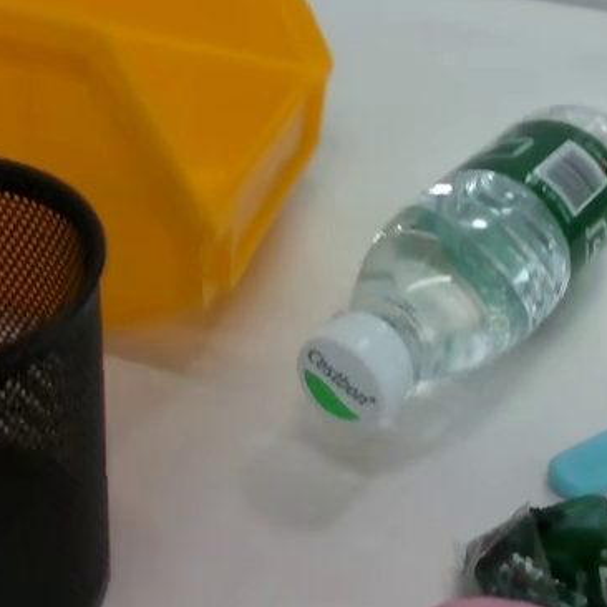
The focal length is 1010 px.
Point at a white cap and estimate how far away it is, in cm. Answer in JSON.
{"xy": [354, 369], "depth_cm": 28.7}
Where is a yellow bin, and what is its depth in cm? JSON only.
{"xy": [106, 30], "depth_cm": 28.0}
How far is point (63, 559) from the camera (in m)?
0.239
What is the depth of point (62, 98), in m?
0.296
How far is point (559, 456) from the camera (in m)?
0.310
